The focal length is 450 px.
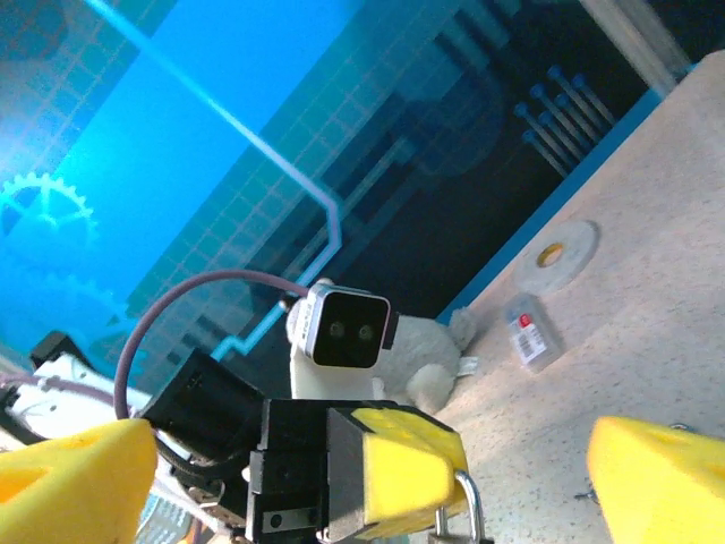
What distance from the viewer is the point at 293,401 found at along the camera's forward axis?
22.2cm

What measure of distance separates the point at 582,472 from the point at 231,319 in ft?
1.819

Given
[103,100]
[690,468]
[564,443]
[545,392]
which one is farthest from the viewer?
[103,100]

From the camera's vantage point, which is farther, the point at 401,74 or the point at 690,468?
the point at 401,74

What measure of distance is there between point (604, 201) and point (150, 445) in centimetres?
62.3

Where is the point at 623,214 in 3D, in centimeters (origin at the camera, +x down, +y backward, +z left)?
(-7.5, -53.1, -31.3)

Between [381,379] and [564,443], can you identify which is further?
[381,379]

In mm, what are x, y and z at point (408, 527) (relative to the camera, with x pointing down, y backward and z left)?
(109, -191, -19)

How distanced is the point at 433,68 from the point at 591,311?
423 millimetres

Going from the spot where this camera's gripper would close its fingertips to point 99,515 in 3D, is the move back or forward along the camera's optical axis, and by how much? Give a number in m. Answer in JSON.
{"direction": "back", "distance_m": 0.017}

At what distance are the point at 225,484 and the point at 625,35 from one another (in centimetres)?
78.6

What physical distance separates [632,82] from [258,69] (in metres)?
0.584

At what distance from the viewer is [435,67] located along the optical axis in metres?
0.663

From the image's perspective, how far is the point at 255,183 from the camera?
67.8 cm

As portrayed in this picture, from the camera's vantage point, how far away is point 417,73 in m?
0.663

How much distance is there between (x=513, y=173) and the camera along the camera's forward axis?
0.720 m

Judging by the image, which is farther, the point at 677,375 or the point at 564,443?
the point at 564,443

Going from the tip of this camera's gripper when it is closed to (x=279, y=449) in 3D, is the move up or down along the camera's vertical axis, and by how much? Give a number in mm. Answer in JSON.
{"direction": "down", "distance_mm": 49}

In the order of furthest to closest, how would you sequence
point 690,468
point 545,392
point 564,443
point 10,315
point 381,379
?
point 10,315 > point 381,379 > point 545,392 > point 564,443 > point 690,468

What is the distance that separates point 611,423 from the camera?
0.282 ft

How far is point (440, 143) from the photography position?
0.694 m

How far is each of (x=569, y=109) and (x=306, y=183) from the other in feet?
1.423

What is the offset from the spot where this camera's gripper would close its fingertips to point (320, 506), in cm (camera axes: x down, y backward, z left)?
(7.8, -12.3, 2.3)

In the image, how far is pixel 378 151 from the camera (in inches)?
27.04

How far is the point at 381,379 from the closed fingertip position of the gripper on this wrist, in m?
0.465

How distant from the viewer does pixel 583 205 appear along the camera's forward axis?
2.016 feet

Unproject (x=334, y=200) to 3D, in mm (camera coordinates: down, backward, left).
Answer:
(-120, -699, 46)
